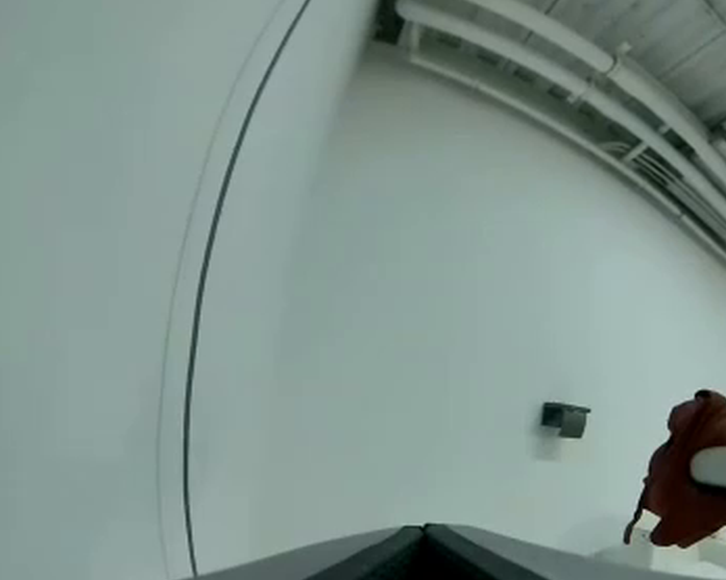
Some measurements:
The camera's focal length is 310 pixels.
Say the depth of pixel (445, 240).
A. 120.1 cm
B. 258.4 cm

A. 120.1 cm

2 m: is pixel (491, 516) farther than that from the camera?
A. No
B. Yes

A. No

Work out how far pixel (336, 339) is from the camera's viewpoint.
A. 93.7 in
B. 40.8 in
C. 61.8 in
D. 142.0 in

B. 40.8 in

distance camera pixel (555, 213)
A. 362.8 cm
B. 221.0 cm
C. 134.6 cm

C. 134.6 cm

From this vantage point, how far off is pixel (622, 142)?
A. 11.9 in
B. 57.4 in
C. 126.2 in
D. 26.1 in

B. 57.4 in

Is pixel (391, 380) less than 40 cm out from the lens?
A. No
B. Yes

A. No

